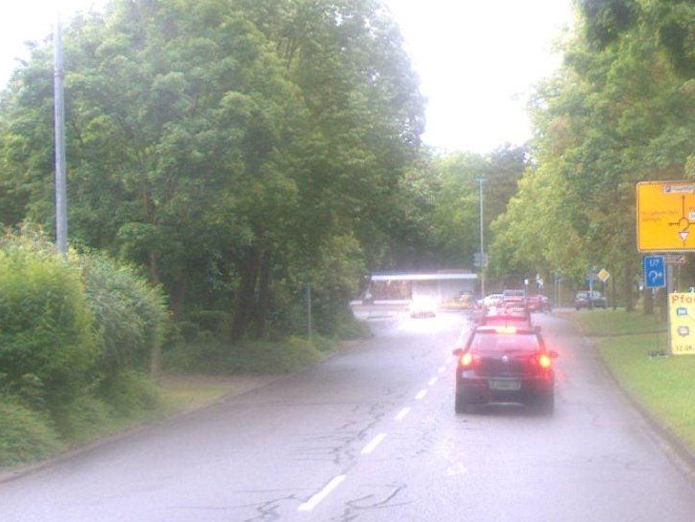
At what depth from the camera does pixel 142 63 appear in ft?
108

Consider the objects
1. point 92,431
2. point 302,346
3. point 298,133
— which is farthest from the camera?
point 302,346

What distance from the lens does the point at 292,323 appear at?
188 ft

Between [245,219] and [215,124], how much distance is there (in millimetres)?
6749

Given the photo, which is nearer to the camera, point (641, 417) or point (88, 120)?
point (641, 417)

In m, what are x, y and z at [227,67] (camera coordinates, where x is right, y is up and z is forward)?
(-2.46, 3.83, 32.89)

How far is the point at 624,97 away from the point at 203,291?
23358 millimetres

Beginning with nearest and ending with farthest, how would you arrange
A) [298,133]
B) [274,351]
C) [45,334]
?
[45,334]
[298,133]
[274,351]

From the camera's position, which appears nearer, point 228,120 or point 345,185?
point 228,120

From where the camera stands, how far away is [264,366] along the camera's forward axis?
44.2 m

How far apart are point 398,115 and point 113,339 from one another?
17579 mm

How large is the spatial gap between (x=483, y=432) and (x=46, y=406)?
597 cm

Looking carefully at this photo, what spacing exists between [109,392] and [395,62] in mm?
18652

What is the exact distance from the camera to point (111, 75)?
35263mm

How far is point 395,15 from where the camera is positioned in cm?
4282

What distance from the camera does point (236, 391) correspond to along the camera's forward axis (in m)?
35.2

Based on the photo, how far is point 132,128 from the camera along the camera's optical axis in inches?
1324

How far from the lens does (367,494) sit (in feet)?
45.4

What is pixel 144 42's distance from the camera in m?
36.8

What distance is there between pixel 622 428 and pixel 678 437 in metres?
2.59

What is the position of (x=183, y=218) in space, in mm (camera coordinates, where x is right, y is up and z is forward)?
(-4046, 1003, 39494)

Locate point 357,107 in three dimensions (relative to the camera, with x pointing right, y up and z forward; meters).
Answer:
(0.27, 3.78, 40.40)

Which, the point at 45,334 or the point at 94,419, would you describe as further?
the point at 94,419
